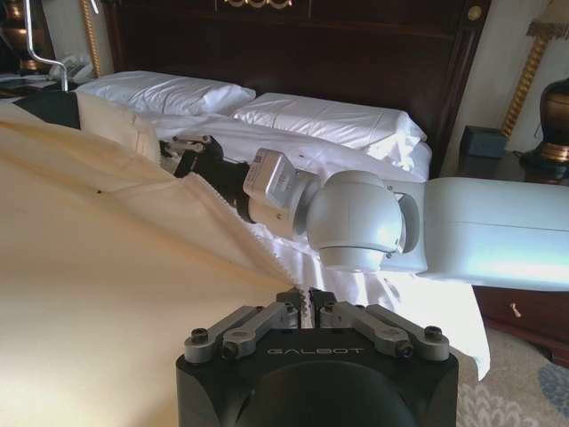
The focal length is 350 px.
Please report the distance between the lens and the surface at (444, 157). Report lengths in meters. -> 1.543 m
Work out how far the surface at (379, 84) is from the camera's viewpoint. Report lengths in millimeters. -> 1534 mm
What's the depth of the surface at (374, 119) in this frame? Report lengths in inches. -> 52.5 in
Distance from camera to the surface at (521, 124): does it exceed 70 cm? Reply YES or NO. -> YES
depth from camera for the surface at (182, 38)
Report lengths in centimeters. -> 182.3 cm
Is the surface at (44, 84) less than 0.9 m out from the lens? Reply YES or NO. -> NO
